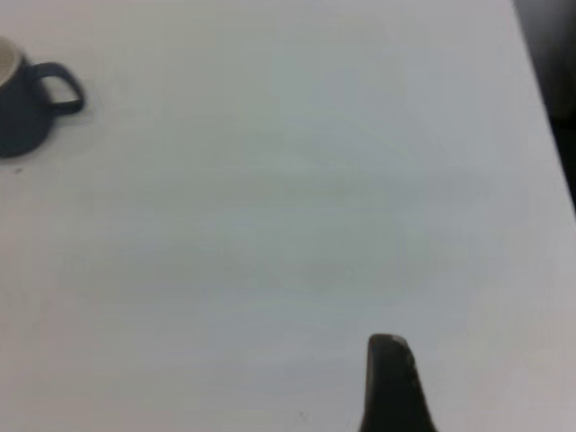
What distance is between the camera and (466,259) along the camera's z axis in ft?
1.675

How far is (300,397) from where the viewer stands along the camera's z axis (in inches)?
17.90

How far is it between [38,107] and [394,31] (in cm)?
37.7

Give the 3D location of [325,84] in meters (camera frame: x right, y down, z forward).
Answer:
(0.039, -0.138, 0.609)

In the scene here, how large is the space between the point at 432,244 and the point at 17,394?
365 millimetres

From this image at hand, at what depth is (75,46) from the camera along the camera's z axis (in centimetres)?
63.9

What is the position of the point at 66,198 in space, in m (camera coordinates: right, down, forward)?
(-0.208, -0.016, 0.545)

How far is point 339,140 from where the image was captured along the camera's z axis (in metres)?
0.574

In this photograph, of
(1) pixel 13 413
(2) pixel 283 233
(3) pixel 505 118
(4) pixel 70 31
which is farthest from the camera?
(4) pixel 70 31

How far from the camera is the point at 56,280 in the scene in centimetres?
50.4

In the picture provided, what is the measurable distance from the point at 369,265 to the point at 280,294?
8.2 cm

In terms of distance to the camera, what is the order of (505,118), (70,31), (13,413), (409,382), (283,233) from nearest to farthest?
(409,382)
(13,413)
(283,233)
(505,118)
(70,31)

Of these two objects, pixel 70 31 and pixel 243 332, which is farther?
pixel 70 31

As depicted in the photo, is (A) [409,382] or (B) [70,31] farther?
(B) [70,31]

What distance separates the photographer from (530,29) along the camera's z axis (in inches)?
42.53

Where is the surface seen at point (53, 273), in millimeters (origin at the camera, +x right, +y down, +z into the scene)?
(-205, 50, 508)

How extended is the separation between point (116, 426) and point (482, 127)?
42.9 cm

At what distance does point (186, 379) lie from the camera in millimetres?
462

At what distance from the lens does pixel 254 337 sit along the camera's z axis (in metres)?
0.478

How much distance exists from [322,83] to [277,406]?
331 mm

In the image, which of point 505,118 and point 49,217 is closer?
point 49,217

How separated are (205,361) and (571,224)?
0.343m

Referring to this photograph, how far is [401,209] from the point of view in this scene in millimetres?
536
